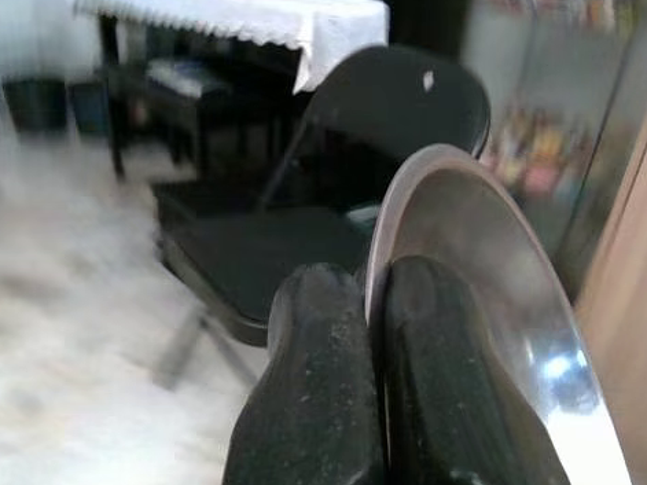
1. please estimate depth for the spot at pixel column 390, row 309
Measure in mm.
The depth is 86 mm.
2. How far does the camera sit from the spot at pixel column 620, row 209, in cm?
Looks like 96.3 cm.
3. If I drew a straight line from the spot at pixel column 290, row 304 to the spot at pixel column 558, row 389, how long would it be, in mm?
Approximately 158 mm.
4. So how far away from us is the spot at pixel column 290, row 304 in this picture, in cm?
8.6 cm, roughly.
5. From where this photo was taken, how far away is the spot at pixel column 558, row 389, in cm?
Depth: 20.5 cm.
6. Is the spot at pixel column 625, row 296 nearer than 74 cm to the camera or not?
no
